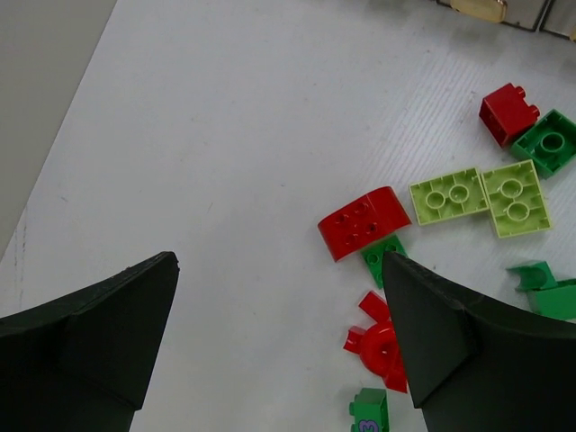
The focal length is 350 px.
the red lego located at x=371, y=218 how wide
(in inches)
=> 1.2in
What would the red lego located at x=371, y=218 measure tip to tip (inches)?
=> 2.3in
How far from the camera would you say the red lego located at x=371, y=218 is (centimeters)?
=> 24.4cm
